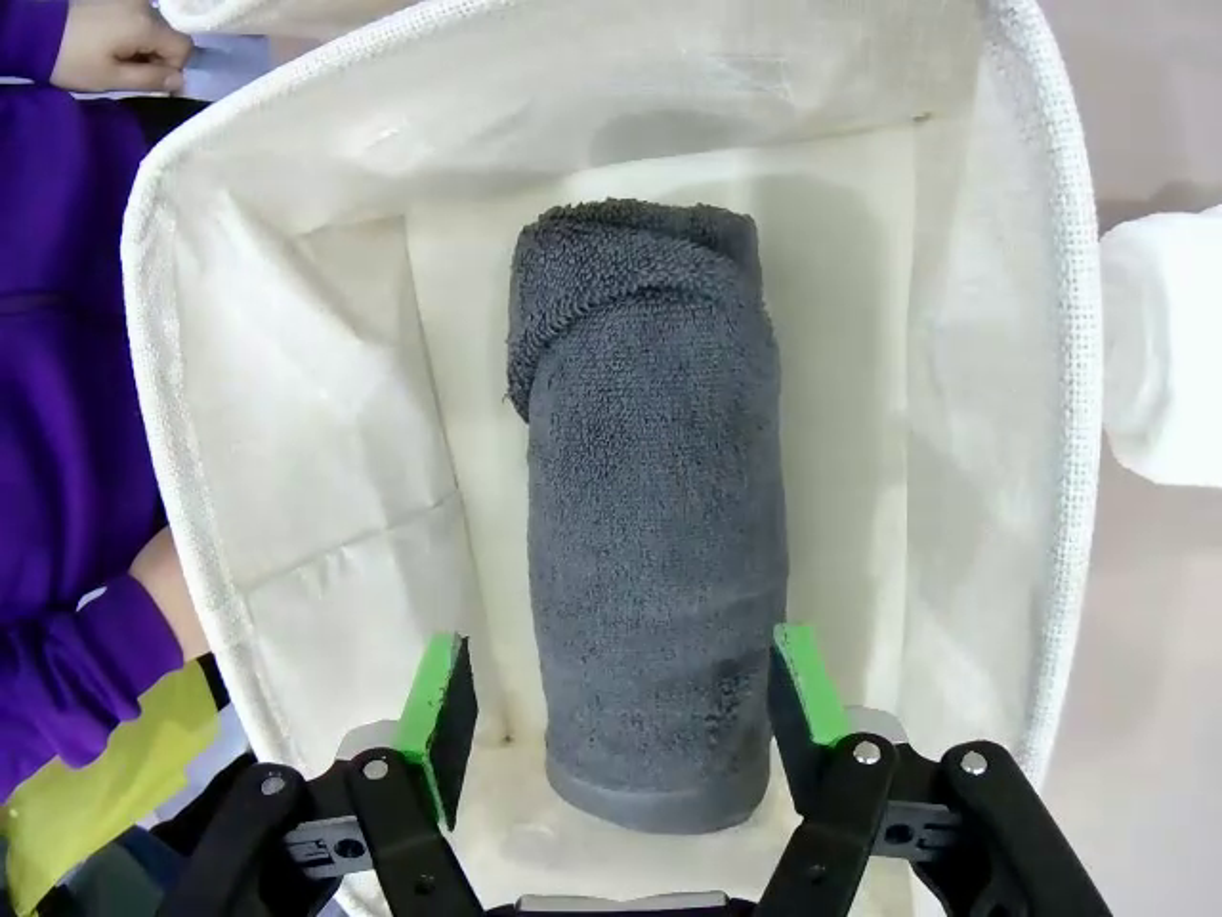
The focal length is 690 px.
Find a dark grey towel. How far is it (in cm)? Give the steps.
Location: (650, 554)
Opposite edges: (527, 521), (783, 511)
Apparent size = √((783 − 527)² + (521 − 511)²) = 256 px
Real size ≈ 7.4 cm
Depth = focal length × real size ÷ apparent size = 690 × 7.4 ÷ 256 = 19.9 cm
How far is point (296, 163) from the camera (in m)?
0.16
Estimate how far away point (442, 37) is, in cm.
11.3
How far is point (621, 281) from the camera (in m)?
0.17
